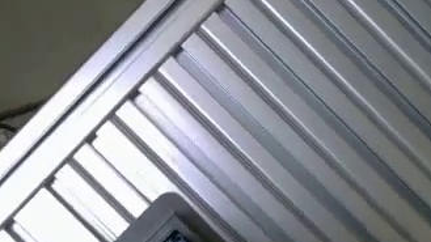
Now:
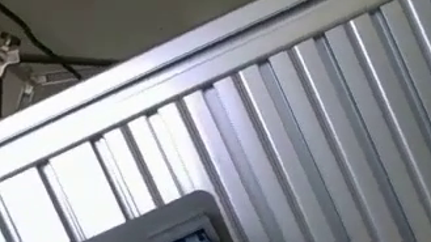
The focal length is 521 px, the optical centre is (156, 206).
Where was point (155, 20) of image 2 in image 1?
[86, 42]
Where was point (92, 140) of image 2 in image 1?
[47, 184]
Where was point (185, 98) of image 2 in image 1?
[118, 113]
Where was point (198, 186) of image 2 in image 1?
[162, 191]
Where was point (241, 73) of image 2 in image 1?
[161, 70]
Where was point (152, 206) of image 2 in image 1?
[126, 225]
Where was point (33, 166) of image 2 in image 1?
[1, 229]
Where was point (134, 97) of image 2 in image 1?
[71, 129]
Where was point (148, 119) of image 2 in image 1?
[91, 145]
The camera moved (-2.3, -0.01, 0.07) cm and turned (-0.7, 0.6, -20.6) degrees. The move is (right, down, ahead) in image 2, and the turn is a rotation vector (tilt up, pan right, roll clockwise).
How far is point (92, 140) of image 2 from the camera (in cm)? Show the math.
Same point in image 1: (47, 184)
Lens distortion: small
Corrected for the turn = (47, 184) rotated by (0.7, -0.6, 20.6) degrees = (57, 140)
Disparity in x = 57 − 92 = -35 px
Pixels from centre = 57 − 156 = -99 px
Depth = (focal length × move right − pixels from centre × move ahead) ÷ disparity = (521 × (-2.3) − (-99) × 0.07) ÷ (-35) = (-1198.3 − (-6.93)) ÷ (-35) = -1191.37 ÷ (-35) = 34.0 cm
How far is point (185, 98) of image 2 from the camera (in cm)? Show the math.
Same point in image 1: (118, 113)
Lens distortion: small
Corrected for the turn = (118, 113) rotated by (0.7, -0.6, 20.6) degrees = (149, 98)
Disparity in x = 149 − 185 = -36 px
Pixels from centre = 149 − 156 = -7 px
Depth = (focal length × move right − pixels from centre × move ahead) ÷ disparity = (521 × (-2.3) − (-7) × 0.07) ÷ (-36) = (-1198.3 − (-0.49)) ÷ (-36) = -1197.81 ÷ (-36) = 33.3 cm
